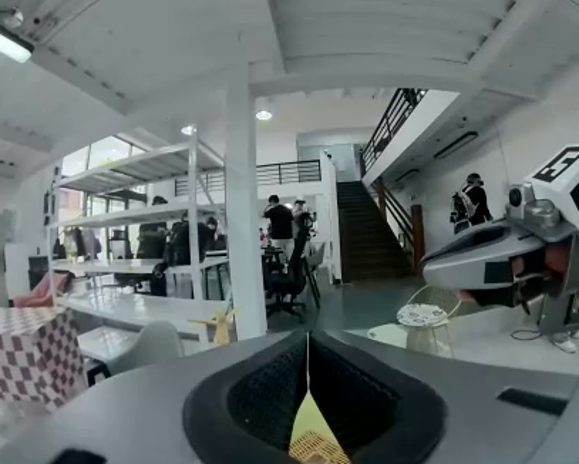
The spot at (x=295, y=44) and the spot at (x=266, y=81): distance?
1) 0.42 m
2) 0.14 m
3) 0.29 m
4) 0.20 m
1
Give the depth of the spot at (x=299, y=54) relative to the camera.
1) 1.65 m
2) 3.20 m
1
Checking: how far is the spot at (x=295, y=44) from my camera right now?
1) 1.52 m
2) 2.85 m
1
How far from the spot at (x=333, y=310) is the spot at (x=440, y=329)?
1) 0.69 m
2) 1.10 m
2
